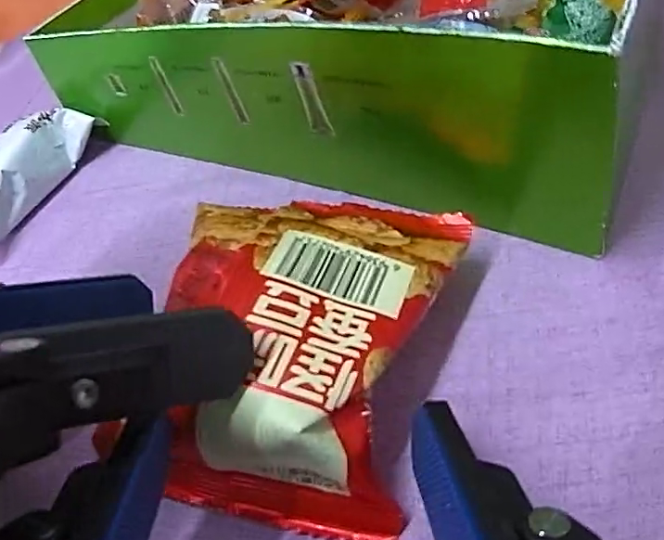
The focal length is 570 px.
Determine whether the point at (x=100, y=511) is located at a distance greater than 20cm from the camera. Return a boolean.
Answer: False
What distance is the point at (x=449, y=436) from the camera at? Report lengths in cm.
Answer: About 10.4cm.
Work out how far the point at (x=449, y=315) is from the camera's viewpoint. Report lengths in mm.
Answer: About 160mm.
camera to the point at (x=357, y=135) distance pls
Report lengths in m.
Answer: About 0.177m.
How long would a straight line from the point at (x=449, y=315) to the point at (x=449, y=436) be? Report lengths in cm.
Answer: About 5.9cm.
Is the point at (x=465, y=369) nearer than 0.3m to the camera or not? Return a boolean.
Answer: True
